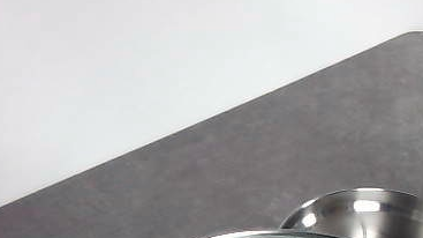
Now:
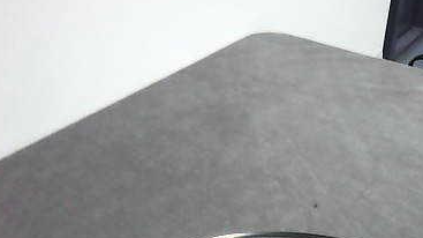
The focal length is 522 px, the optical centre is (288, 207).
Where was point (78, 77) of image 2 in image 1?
[278, 60]
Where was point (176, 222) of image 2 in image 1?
[333, 168]
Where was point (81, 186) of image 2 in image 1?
[273, 136]
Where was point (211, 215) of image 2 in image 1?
[357, 168]
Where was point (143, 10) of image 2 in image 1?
[329, 13]
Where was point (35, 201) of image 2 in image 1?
[245, 141]
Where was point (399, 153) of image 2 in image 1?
out of view
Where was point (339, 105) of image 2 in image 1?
out of view
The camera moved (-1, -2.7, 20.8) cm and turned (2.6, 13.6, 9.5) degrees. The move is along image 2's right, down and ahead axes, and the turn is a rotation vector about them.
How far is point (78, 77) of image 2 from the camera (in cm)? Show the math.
In image 1: (278, 60)
Lens distortion: small
With the camera's turn undone = (278, 60) rotated by (-2.6, -13.6, -9.5) degrees = (129, 94)
Parallax in x = 129 - 78 = 51 px
Pixels from centre = 129 - 288 = -159 px
Depth = (focal length * move right - pixels from centre * move ahead) / parallax = (522 * (-1) - (-159) * 20.8) / 51 = (-522 - (-3307.2)) / 51 = 2785.2 / 51 = 54.6 cm
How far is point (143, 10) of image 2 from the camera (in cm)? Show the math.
In image 1: (329, 13)
Lens distortion: small
With the camera's turn undone = (329, 13) rotated by (-2.6, -13.6, -9.5) degrees = (174, 43)
Parallax in y = 43 - 10 = 33 px
Pixels from centre = 43 - 207 = -164 px
Depth = (focal length * move down - pixels from centre * move ahead) / parallax = (522 * (-2.7) - (-164) * 20.8) / 33 = (-1409.4 - (-3411.2)) / 33 = 2001.8 / 33 = 60.7 cm
